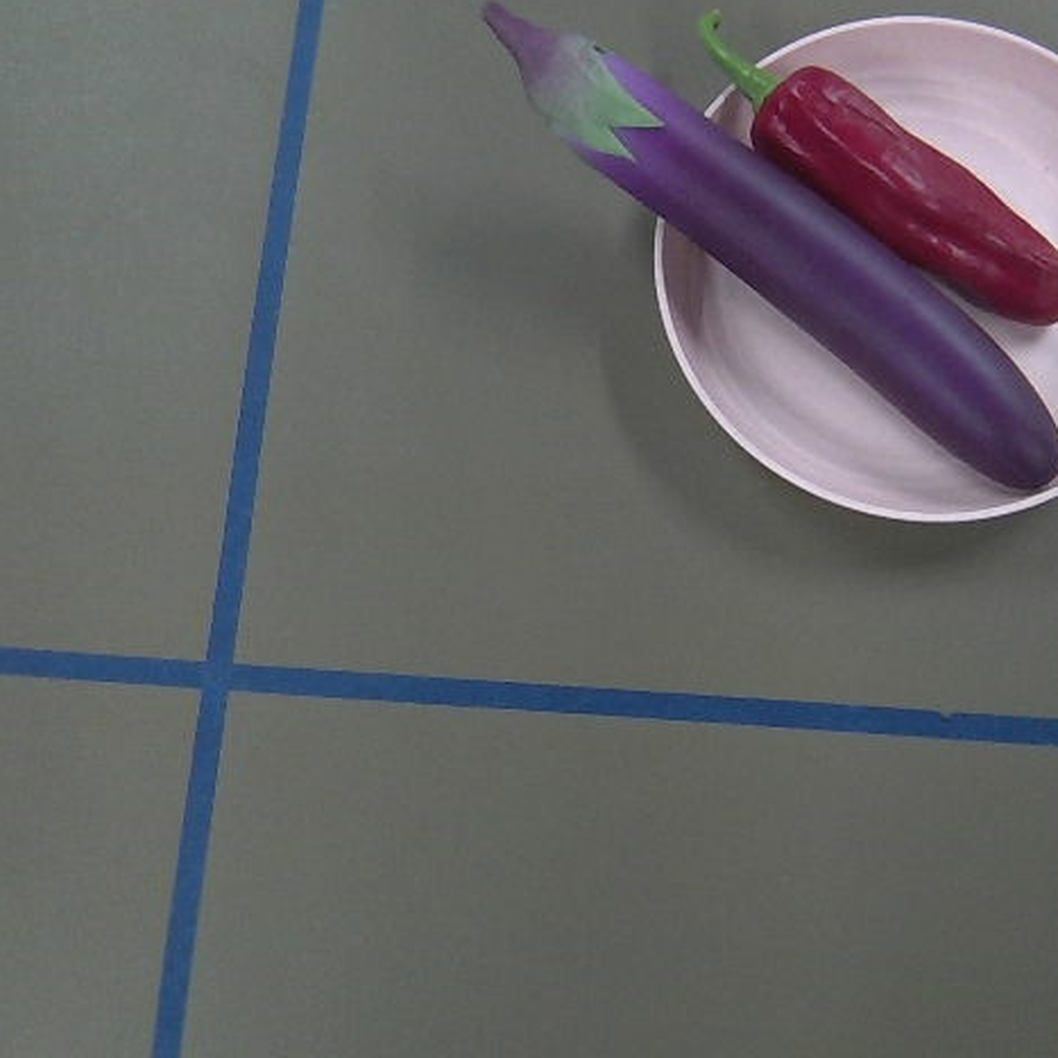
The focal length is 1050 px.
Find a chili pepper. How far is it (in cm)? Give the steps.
Pixel: (818, 128)
Edges: (849, 214), (909, 132)
Apparent size = sqrt((909 - 849)^2 + (214 - 132)^2) = 102 px
True size ≈ 3.6 cm
Depth = focal length * true size / apparent size = 1050 * 3.6 / 102 = 37.1 cm
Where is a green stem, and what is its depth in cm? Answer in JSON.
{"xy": [753, 82], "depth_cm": 38.8}
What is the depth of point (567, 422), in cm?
40.5
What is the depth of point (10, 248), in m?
0.419
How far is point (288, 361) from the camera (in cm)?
41.0
